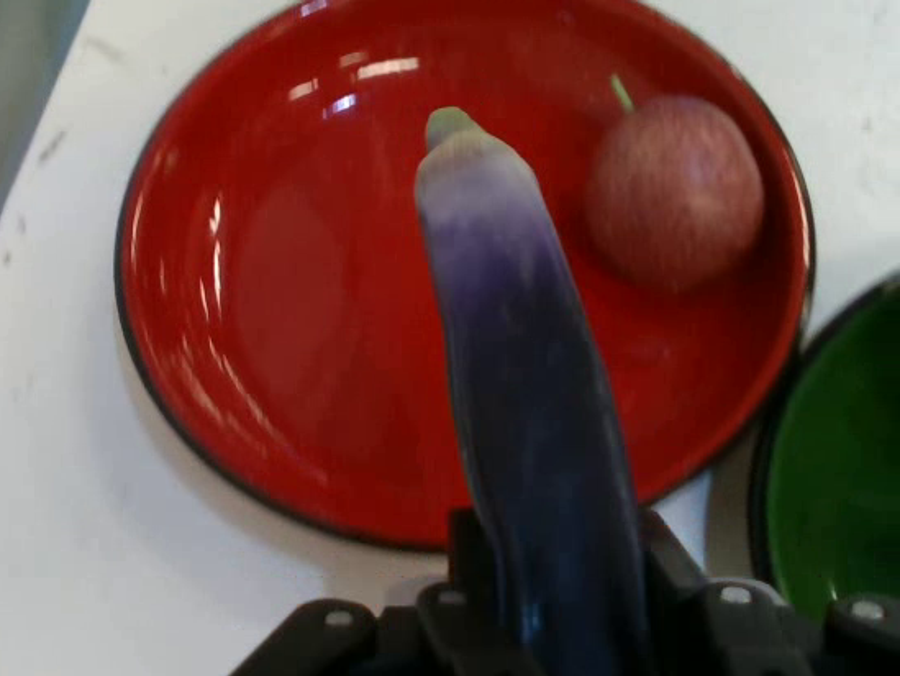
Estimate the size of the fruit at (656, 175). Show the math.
Physical span ~ 6.2 cm
Edges: (611, 130), (739, 258)
Apparent span = sqrt((739 - 611)**2 + (258 - 130)**2) = 181 px
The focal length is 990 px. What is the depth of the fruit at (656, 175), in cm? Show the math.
Depth = focal length * physical span / apparent span = 990 * 6.2 / 181 = 33.9 cm
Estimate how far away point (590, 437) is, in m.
0.15
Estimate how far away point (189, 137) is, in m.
0.39
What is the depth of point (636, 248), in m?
0.34
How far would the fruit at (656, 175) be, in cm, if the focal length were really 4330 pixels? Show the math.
Depth = focal length * physical span / apparent span = 4330 * 6.2 / 181 = 148.3 cm
